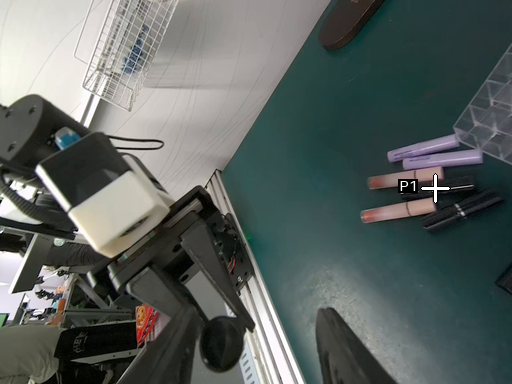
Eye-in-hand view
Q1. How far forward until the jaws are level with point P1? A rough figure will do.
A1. 20 cm

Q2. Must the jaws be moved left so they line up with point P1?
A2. nope

